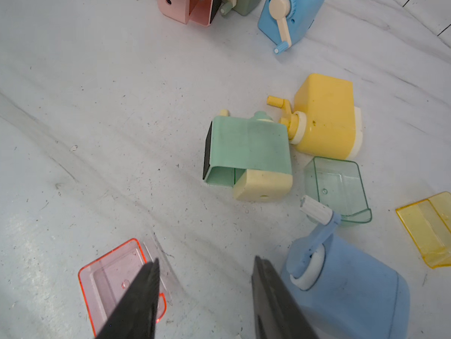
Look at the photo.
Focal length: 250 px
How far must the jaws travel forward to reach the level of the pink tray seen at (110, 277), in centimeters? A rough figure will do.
8

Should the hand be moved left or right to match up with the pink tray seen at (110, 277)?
left

